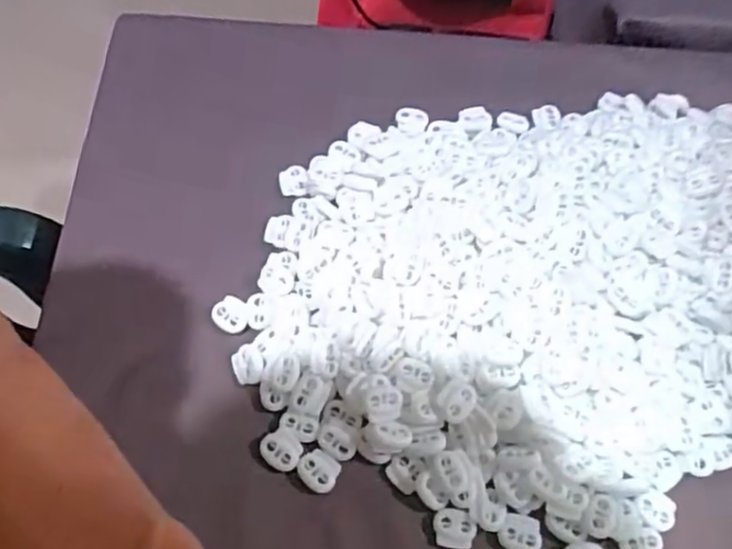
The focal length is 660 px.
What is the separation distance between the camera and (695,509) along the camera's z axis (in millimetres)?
345

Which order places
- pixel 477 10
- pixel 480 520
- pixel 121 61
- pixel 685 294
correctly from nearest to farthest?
pixel 480 520, pixel 685 294, pixel 121 61, pixel 477 10

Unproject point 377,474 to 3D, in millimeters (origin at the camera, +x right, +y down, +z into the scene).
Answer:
(6, 107, 351)

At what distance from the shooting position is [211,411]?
36.0 cm

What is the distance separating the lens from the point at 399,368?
0.357 meters

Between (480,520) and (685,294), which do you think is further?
(685,294)

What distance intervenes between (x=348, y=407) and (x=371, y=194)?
13.3 centimetres

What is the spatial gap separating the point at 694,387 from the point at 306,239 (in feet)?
0.778

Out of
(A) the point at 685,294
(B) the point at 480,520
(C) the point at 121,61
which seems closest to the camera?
(B) the point at 480,520

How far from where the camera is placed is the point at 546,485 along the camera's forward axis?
334 mm

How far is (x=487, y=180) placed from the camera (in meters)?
0.403

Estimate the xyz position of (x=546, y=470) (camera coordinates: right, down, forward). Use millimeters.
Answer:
(93, 101, 337)

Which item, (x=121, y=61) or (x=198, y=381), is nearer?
(x=198, y=381)

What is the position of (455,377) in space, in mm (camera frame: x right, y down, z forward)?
(48, 55, 350)

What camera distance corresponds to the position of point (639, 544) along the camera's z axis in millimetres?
334

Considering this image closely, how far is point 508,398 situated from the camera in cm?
34.5

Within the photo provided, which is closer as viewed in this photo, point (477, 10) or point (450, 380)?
point (450, 380)

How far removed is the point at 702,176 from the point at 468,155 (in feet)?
0.465

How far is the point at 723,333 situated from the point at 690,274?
0.123ft

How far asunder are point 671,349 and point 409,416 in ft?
0.504

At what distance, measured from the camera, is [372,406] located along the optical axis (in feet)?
1.118

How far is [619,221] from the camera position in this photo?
1.250 ft

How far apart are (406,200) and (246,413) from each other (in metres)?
0.157
